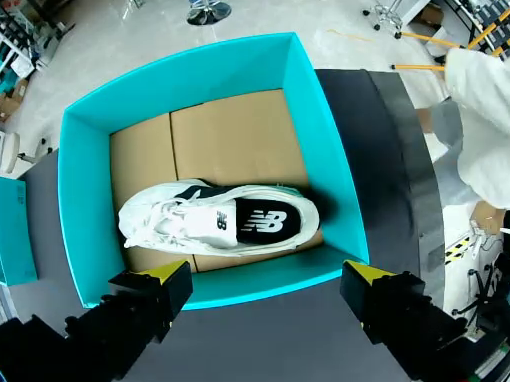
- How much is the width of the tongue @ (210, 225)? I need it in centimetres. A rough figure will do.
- 4 cm
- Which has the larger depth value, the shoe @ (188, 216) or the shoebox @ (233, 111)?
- The shoebox
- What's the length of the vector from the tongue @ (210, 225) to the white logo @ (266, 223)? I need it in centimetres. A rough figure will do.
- 8 cm
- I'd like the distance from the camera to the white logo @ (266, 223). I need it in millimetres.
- 278 mm
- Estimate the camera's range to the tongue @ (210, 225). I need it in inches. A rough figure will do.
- 9 in
